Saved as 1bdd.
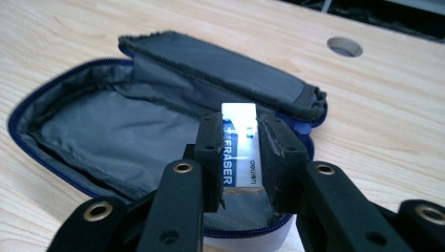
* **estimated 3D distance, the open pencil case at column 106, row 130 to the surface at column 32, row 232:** 88 mm
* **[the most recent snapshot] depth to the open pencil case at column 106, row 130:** 200 mm
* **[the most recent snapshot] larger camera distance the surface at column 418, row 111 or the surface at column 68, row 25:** the surface at column 68, row 25
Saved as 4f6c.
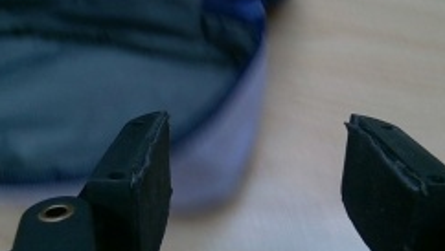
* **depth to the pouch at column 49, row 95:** 210 mm
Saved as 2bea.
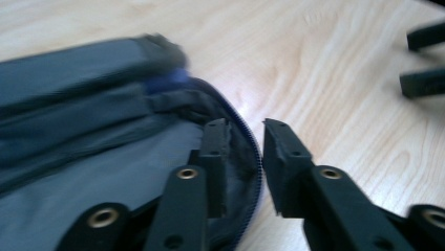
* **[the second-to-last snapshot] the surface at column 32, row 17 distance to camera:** 241 mm
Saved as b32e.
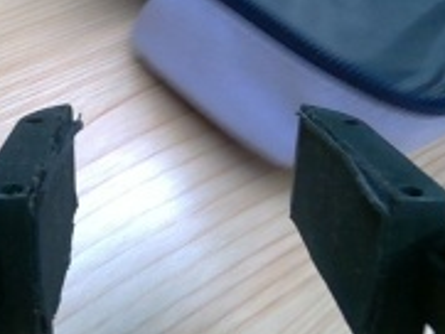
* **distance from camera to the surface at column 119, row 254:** 146 mm
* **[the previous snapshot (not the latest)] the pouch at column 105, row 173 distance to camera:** 149 mm
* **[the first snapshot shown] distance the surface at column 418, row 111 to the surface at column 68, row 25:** 459 mm
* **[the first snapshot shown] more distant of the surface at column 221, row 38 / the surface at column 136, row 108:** the surface at column 221, row 38
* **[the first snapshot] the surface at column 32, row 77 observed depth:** 254 mm
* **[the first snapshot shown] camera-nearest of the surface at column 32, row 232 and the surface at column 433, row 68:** the surface at column 32, row 232
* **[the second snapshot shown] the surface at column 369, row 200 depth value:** 85 mm
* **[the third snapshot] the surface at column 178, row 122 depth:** 180 mm
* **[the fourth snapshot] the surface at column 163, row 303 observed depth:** 142 mm
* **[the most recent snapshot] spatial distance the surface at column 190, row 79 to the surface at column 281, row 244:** 56 mm
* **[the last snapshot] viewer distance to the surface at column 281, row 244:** 161 mm
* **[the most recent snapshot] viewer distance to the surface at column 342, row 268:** 89 mm
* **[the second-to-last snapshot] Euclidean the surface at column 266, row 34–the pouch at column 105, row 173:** 207 mm
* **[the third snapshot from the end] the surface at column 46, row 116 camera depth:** 201 mm
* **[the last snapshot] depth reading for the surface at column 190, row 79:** 167 mm
